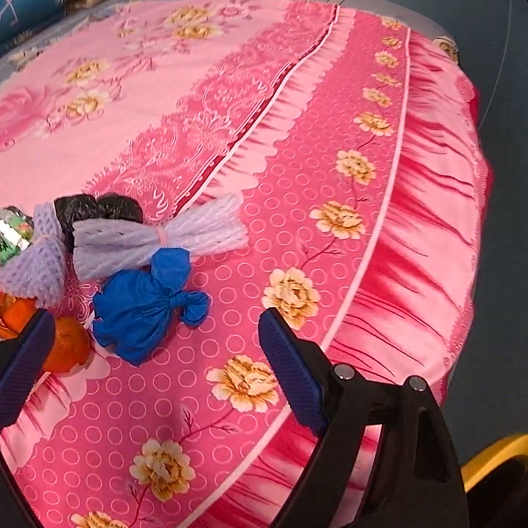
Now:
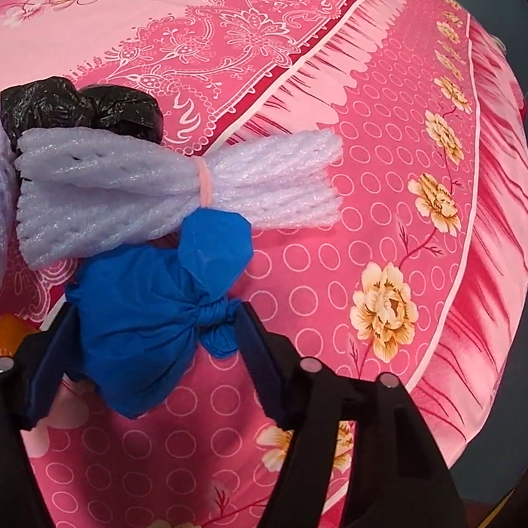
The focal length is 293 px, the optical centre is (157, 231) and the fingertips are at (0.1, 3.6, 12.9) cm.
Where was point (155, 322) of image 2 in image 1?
[145, 306]
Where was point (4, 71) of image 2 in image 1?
[45, 178]
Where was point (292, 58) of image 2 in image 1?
[230, 145]
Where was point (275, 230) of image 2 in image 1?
[209, 259]
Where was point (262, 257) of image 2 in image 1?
[202, 275]
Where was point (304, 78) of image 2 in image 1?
[236, 159]
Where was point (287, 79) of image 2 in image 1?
[223, 164]
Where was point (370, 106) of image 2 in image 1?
[285, 166]
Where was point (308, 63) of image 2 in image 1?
[241, 146]
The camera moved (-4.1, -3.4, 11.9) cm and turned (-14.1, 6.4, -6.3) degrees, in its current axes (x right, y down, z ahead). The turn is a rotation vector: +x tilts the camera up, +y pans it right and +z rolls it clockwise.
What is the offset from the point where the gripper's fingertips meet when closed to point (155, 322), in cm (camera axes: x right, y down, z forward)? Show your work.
In image 1: (145, 306)
Lens distortion: small
Corrected for the turn = (145, 306) rotated by (14.1, -6.4, 6.3) degrees = (109, 229)
Parallax in y = 229 − 322 = -93 px
Pixels from centre = 229 − 231 = -2 px
Depth = (focal length × move down − pixels from centre × move ahead) / parallax = (293 × (-3.4) − (-2) × 11.9) / (-93) = (-996.2 − (-23.8)) / (-93) = -972.4 / (-93) = 10.5 cm
Right of the camera = (x − centre x) × depth / focal length = (155 − 157) × 10.5 / 293 = -0.1 cm
Down from the camera = (y − centre y) × depth / focal length = (322 − 231) × 10.5 / 293 = 3.3 cm
From the fingertips = (right, down, depth) − fingertips = (-0.1, 3.3, 10.5) − (0.1, 3.6, 12.9) = (-0.2, -0.3, -2.4) cm
Would the fingertips close on that exact spot? yes
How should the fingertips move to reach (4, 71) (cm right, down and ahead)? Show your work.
In image 1: (45, 178)
Lens distortion: too large to triangulate
Depth ≈ 22.2 cm
Right of the camera ≈ -14.7 cm
Down from the camera ≈ -15.4 cm
From the fingertips = (right, down, depth) − fingertips = (-14.7, -15.4, 22.2) − (0.1, 3.6, 12.9) = (-14.8, -19.0, 9.3) cm
Would the fingertips close on that exact spot? no
